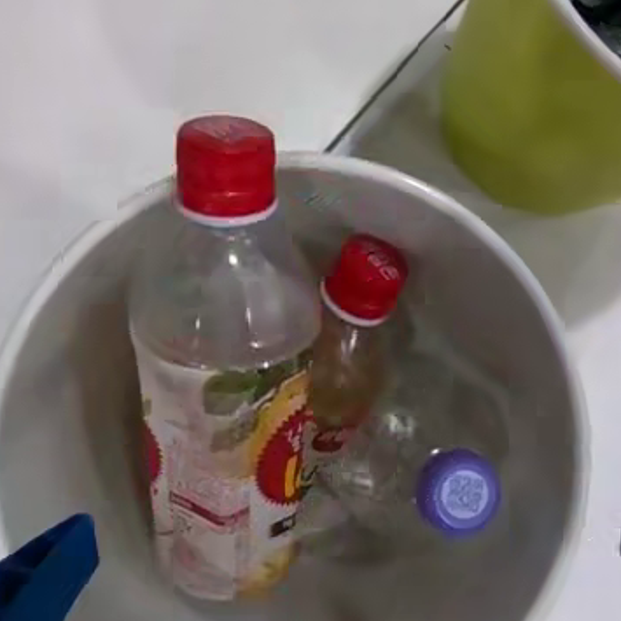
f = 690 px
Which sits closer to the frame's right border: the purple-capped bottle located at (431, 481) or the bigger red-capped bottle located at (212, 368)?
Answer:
The purple-capped bottle.
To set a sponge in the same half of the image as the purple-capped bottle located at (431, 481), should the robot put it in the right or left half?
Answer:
Right.
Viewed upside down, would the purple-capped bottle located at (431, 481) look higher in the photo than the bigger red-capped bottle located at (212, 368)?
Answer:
Yes.
